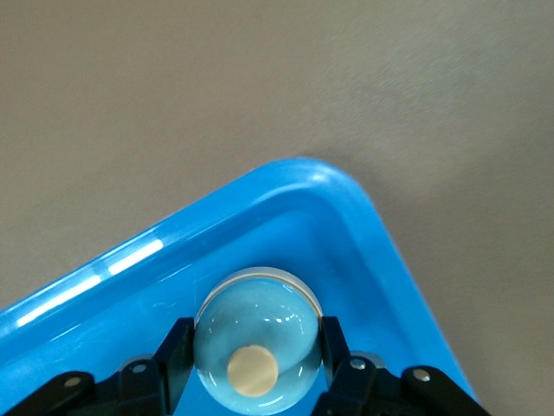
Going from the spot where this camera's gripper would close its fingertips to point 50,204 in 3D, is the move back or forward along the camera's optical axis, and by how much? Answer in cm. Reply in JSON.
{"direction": "forward", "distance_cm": 1.9}

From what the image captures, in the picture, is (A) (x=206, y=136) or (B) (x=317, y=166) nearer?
(B) (x=317, y=166)

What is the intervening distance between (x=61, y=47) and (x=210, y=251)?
137 mm

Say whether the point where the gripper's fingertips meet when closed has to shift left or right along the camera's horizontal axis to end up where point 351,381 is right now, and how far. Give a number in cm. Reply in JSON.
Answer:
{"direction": "right", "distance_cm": 3.3}

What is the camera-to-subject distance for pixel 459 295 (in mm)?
174

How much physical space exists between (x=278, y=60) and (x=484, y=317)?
0.565 ft

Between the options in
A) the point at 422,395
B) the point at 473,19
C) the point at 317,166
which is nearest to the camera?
the point at 422,395

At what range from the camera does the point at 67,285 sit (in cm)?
14.7

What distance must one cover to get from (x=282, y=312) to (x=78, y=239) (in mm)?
123

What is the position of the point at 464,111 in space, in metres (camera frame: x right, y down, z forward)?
(0.095, -0.050, 0.170)

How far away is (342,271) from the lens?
6.78 inches

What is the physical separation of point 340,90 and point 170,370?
14.8 cm

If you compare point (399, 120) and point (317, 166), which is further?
point (399, 120)

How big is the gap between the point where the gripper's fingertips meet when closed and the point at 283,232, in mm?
50

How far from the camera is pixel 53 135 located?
0.595ft

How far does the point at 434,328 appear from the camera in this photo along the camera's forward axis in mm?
144

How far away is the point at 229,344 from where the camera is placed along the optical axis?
0.135 metres

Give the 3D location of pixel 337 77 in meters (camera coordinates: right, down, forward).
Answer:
(0.030, -0.068, 0.172)

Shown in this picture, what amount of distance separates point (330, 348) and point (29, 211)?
0.176 m

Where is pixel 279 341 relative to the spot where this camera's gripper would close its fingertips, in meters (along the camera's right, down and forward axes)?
(0.011, -0.006, -0.029)

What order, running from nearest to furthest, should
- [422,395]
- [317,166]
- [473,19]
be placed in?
[422,395], [317,166], [473,19]

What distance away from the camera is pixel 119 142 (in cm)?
18.0

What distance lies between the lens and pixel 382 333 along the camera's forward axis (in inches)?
6.50

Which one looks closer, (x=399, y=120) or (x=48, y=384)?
(x=48, y=384)

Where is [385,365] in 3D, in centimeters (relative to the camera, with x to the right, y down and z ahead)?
(5.3, 7.8, 16.6)

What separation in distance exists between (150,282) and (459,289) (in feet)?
0.531

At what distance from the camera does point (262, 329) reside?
13.5 cm
